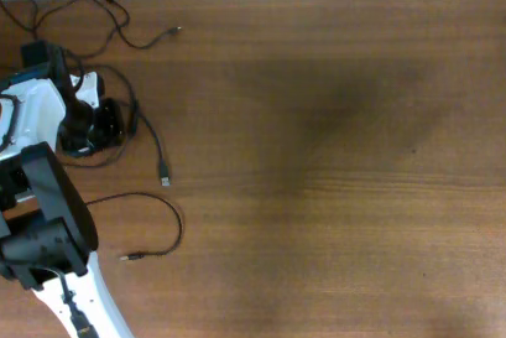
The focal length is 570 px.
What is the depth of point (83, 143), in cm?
89.2
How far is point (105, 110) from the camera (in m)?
0.901
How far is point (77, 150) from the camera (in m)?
0.895
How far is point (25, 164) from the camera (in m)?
0.552
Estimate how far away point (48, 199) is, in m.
0.560
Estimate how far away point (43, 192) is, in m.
0.558
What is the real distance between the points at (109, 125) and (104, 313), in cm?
36.4
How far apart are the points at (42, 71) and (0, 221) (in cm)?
24.4
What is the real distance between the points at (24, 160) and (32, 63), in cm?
30.1
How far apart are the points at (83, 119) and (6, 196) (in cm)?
26.5
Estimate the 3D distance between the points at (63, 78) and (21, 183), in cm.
21.0
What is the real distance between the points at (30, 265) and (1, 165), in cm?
10.5
